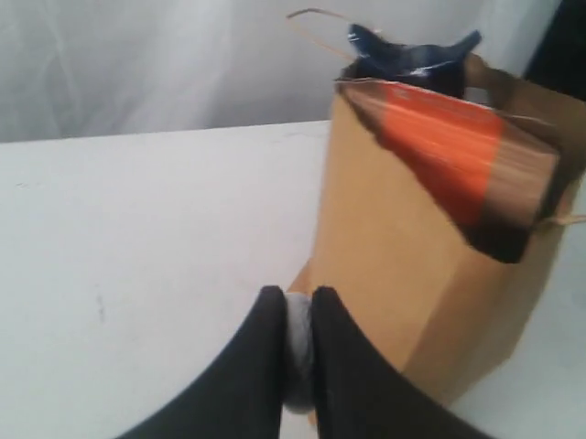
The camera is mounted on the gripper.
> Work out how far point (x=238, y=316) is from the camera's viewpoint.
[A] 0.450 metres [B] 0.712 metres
A
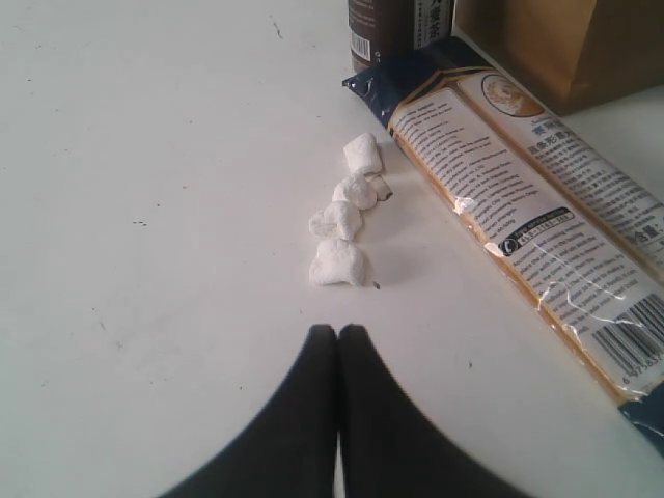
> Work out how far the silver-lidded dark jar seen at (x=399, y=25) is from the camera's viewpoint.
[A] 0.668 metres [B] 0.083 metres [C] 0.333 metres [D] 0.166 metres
C
